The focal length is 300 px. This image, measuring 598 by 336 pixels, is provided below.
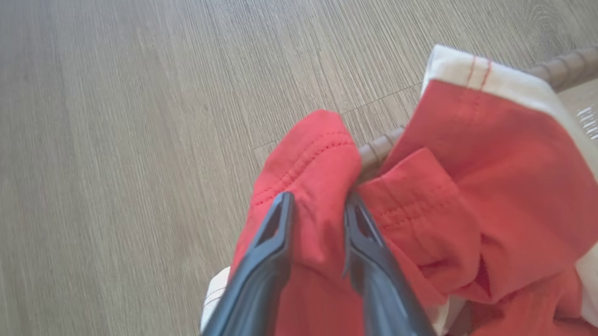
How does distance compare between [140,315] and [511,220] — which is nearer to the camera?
[511,220]

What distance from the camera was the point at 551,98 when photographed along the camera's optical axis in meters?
0.085

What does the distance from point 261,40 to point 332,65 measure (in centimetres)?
7.9

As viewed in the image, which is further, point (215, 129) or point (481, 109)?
point (215, 129)

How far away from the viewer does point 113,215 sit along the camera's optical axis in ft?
1.030

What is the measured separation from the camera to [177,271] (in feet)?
0.943

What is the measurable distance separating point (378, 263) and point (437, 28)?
267 millimetres

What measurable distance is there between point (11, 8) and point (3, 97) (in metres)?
0.127

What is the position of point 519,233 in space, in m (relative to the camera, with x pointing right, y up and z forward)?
(0.078, -0.024, 0.098)

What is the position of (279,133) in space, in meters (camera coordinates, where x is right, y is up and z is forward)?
(-0.019, 0.033, 0.284)

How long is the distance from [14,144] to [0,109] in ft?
0.182

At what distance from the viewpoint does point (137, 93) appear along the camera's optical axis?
0.329 meters

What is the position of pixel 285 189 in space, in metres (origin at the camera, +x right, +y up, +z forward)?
(-0.005, -0.008, 0.111)

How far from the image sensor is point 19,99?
1.212ft

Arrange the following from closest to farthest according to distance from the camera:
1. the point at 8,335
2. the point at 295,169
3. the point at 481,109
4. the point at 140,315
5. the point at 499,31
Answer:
the point at 481,109
the point at 295,169
the point at 499,31
the point at 140,315
the point at 8,335

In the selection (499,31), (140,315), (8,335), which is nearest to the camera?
(499,31)

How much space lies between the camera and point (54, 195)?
0.335 metres

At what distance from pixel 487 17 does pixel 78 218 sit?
44.7 centimetres

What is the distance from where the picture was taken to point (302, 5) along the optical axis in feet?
0.977

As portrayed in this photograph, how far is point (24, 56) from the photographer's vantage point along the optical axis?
0.379m

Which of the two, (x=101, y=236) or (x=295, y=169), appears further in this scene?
(x=101, y=236)

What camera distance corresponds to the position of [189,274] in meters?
0.284

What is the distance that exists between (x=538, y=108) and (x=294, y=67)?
235 millimetres
